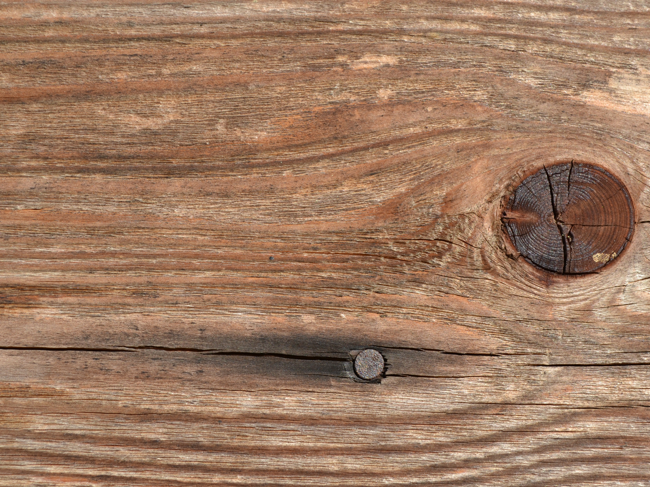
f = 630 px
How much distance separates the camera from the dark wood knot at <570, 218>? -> about 133 mm
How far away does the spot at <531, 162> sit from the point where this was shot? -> about 136 mm
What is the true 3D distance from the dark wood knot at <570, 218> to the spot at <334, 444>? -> about 71 mm
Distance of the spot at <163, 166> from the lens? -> about 138 mm
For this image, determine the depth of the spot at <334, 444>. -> about 139 mm
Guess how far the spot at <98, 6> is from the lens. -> about 137 mm
